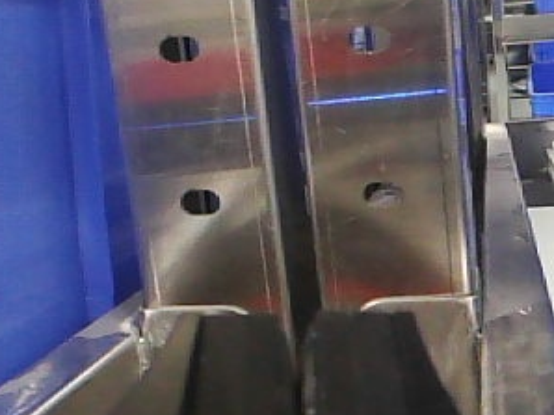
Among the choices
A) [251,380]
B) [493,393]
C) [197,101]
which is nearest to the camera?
[251,380]

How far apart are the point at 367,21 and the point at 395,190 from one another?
0.057 m

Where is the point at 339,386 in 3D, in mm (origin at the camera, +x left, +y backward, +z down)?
(-6, -99, 19)

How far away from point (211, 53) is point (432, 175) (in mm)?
82

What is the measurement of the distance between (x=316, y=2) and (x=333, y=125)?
1.62 inches

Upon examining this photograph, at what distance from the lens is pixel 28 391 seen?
0.293 meters

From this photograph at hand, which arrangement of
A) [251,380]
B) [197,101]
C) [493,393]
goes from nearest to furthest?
[251,380]
[493,393]
[197,101]

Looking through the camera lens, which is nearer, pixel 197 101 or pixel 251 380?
pixel 251 380

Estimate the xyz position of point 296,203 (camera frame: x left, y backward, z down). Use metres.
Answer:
(-0.007, -0.319, -0.001)

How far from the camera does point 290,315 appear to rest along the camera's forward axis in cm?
32.2

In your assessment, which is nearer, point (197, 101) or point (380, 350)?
point (380, 350)

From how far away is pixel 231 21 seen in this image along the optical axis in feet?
0.940

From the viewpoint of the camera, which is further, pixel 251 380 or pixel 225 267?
pixel 225 267

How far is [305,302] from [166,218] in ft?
0.188

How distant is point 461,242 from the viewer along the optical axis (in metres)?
0.307

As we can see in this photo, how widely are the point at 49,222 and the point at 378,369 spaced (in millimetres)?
255

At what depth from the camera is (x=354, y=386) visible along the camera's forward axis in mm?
98

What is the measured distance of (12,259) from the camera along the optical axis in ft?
1.026

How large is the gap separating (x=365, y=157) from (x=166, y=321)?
0.320ft

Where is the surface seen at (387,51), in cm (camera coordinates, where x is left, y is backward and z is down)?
(-3.5, -28.5, -4.9)

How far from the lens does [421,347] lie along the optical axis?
0.108m

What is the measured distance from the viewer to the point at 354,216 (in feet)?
1.013

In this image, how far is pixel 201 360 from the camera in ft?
0.346
